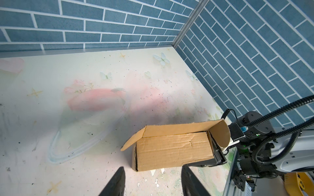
Operator: Hey, is the lid at (176, 129) within 300 millimetres of your fingertips right now?
1: No
2: Yes
Robot: 2
Operator: What left-right shift would put the TCP in line with the box at (173, 151)?
1: left by 48 millimetres
2: right by 48 millimetres
Robot: 2
Operator: How deep is the box at (173, 151) relative to the fingertips, in the gripper's pointing direction?
1: 73 millimetres
2: 114 millimetres
Robot: 2
